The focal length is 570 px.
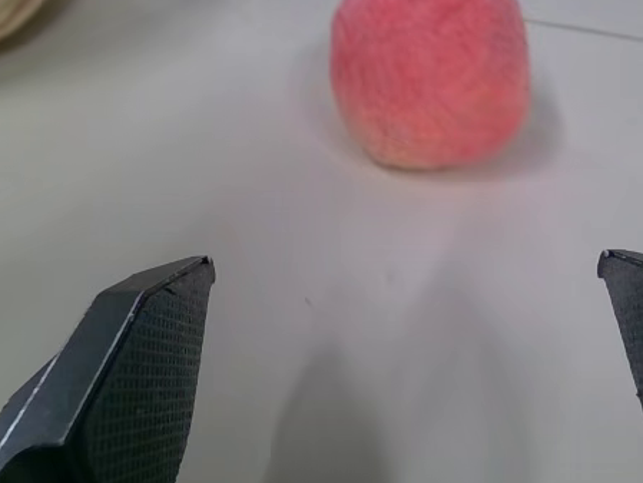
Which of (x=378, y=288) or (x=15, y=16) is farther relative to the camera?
(x=15, y=16)

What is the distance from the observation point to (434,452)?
12.1 cm

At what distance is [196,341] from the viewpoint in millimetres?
91

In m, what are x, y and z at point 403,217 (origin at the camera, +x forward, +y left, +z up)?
(0.169, -0.025, 0.007)

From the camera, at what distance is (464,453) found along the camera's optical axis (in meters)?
0.120

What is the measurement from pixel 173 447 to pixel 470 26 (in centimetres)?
13.5

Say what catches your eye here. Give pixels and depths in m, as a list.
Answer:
- peach (431,49): 0.158 m

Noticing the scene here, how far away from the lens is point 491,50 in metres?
0.161

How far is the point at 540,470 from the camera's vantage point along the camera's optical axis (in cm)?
11.7

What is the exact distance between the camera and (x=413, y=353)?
0.138m

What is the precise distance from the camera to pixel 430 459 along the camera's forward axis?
0.119 m

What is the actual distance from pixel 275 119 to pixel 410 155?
0.175ft

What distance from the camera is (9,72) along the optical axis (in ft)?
0.733

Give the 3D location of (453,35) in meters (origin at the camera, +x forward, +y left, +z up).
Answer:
(0.157, -0.037, 0.058)

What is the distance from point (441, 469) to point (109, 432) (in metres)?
0.078

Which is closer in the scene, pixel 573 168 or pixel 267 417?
pixel 267 417

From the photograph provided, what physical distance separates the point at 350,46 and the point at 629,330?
0.378 ft

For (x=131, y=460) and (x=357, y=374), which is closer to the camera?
(x=131, y=460)
